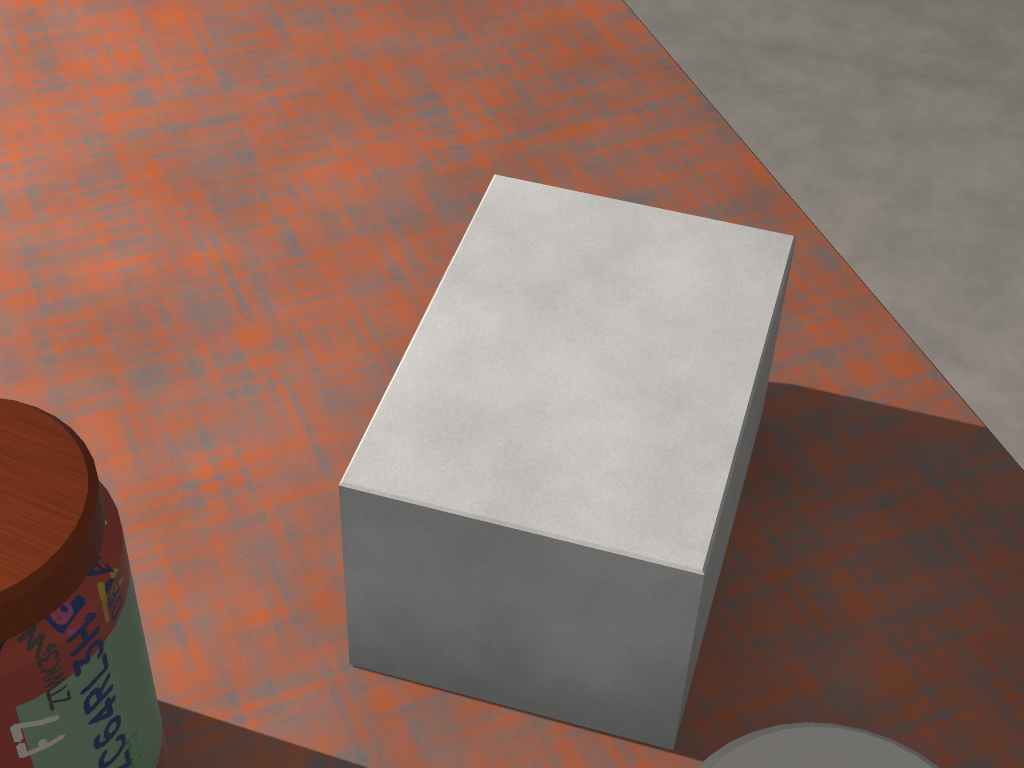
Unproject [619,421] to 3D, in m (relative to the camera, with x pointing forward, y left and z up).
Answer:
(0.442, -0.029, -0.010)

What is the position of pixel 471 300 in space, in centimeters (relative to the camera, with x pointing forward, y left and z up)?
(47.5, 1.2, 2.4)

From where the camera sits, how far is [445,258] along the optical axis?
609 millimetres

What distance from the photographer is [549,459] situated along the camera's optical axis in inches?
16.98

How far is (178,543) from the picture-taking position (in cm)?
50.9

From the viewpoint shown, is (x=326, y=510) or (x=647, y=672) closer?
(x=647, y=672)

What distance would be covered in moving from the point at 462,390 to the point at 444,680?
8.5cm

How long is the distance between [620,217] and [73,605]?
21.4cm

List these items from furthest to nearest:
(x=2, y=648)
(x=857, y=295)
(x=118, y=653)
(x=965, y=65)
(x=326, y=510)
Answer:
(x=965, y=65) → (x=857, y=295) → (x=326, y=510) → (x=118, y=653) → (x=2, y=648)

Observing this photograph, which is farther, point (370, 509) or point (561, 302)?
point (561, 302)

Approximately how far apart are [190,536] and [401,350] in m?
0.10

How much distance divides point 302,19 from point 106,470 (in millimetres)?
270

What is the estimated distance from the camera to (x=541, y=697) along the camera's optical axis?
18.16 inches

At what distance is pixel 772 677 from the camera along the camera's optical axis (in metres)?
0.48

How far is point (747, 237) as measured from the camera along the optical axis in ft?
1.64

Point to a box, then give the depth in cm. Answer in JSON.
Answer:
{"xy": [564, 458], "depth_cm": 43.2}

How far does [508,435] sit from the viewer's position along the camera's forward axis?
0.44 m

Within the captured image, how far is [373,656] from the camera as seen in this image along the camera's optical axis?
0.47m
